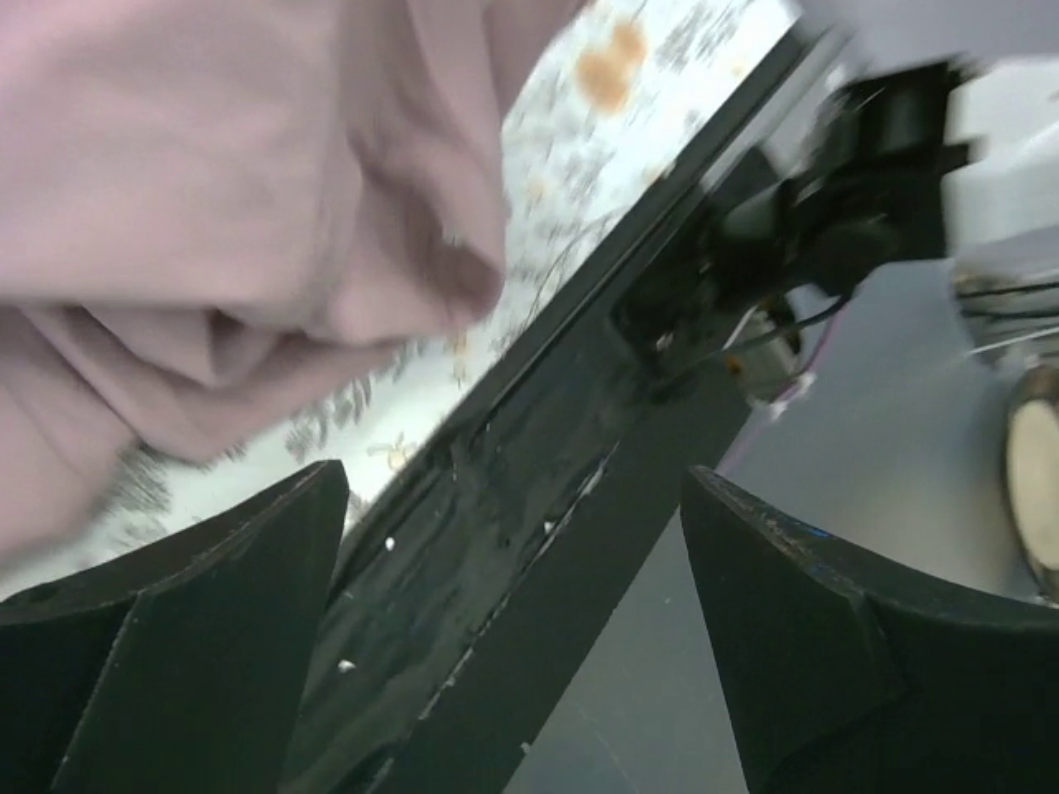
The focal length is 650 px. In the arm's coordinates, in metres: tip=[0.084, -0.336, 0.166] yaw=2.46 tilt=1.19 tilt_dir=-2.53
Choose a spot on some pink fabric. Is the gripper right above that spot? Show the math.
Pink fabric: pixel (237, 177)
Going straight down, the gripper lands at: (317, 510)
Gap right in the image ~ -0.061 m
Gap up in the image ~ 0.073 m
Image right, in the arm's axes = (cos(yaw), sin(yaw)) = (cos(2.46), sin(2.46)) = (-0.777, 0.630)
Image up, in the arm's axes = (-sin(yaw), cos(yaw)) = (-0.630, -0.777)
Move = gap right * image right + gap up * image up = -0.061 * (-0.777, 0.630) + 0.073 * (-0.630, -0.777) = (0.001, -0.095) m
New position = tip + move = (0.084, -0.336) + (0.001, -0.095) = (0.085, -0.431) m
Length of the move = sqrt(0.001**2 + (-0.095)**2) = 0.095 m
Lined up (within 0.02 m)? 0.095 >= 0.02, so no
